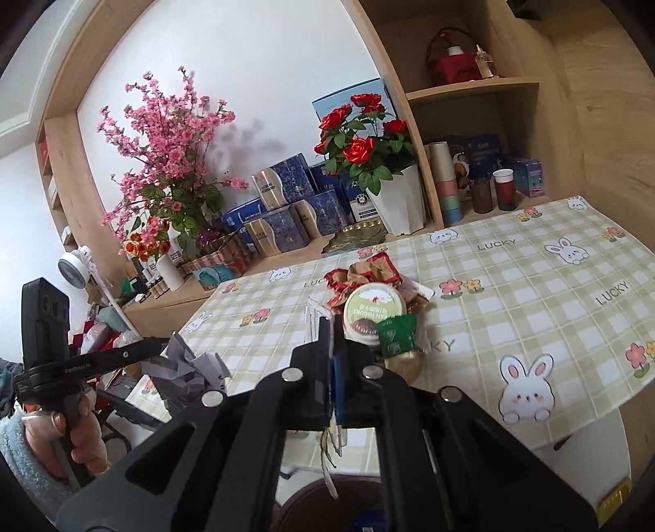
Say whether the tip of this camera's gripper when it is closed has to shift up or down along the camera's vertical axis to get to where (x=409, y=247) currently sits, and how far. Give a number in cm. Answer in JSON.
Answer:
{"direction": "up", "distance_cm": 7.2}

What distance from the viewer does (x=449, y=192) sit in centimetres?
62.2

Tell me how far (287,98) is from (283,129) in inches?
5.37

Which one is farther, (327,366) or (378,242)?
(378,242)

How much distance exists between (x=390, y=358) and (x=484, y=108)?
95.4 cm

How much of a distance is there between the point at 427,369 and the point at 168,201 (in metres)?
1.205

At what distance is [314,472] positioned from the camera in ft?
0.681

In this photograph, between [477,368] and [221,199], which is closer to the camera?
[477,368]

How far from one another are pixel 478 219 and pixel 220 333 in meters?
0.754

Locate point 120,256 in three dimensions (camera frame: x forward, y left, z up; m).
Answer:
(1.559, 1.710, 0.050)

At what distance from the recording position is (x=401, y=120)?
0.625 m

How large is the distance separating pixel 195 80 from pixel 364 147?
1034 mm

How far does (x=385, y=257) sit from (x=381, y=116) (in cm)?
49.8

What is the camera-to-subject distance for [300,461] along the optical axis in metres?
0.225

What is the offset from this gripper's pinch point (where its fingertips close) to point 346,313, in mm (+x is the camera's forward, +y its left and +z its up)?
(217, -25, -34)

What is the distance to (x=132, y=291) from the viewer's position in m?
1.440

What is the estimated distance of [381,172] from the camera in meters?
0.559

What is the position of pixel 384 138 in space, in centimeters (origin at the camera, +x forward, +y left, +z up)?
(61.7, -15.4, 33.7)

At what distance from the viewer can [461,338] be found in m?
0.301

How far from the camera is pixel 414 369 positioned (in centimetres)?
26.8

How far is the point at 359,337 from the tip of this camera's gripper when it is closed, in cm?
20.9

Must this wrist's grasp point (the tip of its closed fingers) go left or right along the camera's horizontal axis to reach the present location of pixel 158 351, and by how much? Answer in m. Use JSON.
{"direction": "left", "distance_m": 0.165}

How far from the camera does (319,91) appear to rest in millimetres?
835

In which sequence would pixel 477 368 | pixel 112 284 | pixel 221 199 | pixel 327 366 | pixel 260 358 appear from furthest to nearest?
pixel 112 284 > pixel 221 199 > pixel 260 358 > pixel 477 368 > pixel 327 366

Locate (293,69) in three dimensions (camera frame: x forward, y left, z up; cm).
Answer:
(80.2, 14.2, 78.5)

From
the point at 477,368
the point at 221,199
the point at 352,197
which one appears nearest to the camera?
the point at 477,368

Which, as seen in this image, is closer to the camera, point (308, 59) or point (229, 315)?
point (229, 315)
